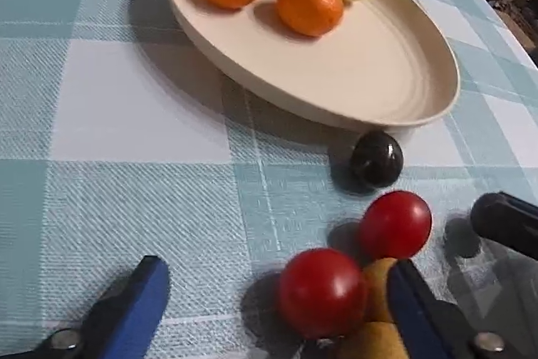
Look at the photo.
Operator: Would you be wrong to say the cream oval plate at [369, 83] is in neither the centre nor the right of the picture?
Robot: Yes.
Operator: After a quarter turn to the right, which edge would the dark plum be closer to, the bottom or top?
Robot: Bottom.
